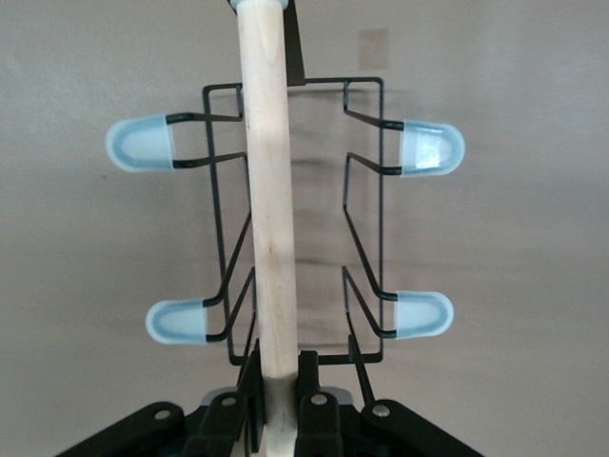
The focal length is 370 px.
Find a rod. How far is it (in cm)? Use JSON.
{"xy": [268, 190], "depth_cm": 11.8}
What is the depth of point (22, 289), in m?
0.355
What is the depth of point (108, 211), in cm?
33.2
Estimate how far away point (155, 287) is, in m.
0.347
